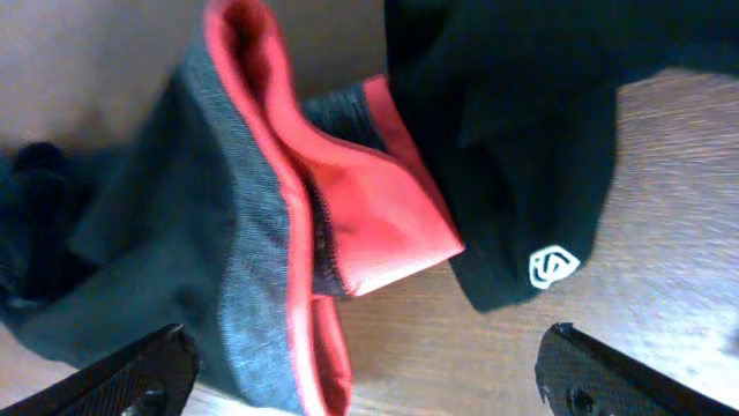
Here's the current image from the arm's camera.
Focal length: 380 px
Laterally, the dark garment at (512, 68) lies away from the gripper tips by 4.6 centimetres right.
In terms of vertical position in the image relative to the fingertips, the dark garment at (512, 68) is further up.
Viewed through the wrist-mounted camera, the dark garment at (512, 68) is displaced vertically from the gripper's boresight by 6.2 centimetres up.
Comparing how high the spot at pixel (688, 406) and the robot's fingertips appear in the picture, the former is lower.
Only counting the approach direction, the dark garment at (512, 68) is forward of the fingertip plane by 5.4 centimetres.
